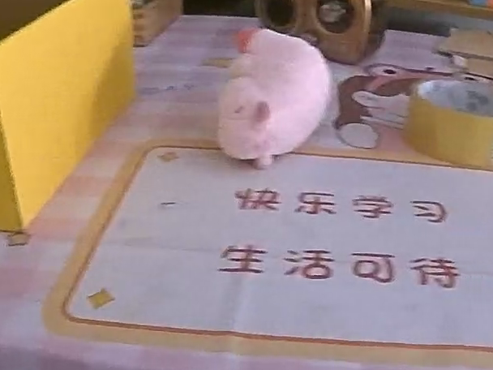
Q1. Scanning the picture right to left like Arabic text, which would you reach first, the pink plush pig or the yellow tape roll?
A1. the yellow tape roll

Q2. If a horizontal line swept up the image from its bottom edge, which would it touch first, the brown speaker or the yellow tape roll?
A2. the yellow tape roll

Q3. If the image were flipped left-to-right, on which side of the pink plush pig would the yellow tape roll be, right or left?
A3. left

Q4. If the rule is 'grab the pink plush pig unless it is closer to the camera than the brown speaker', should the pink plush pig be grabbed?
A4. no

Q5. To tow the brown speaker toward the nearer side edge of the picture, do you pull it right?
A5. yes

